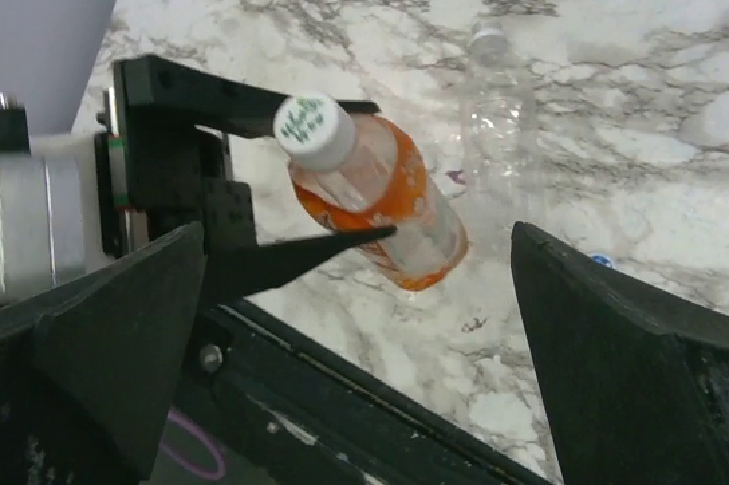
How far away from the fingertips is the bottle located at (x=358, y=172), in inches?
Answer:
3.5in in a straight line.
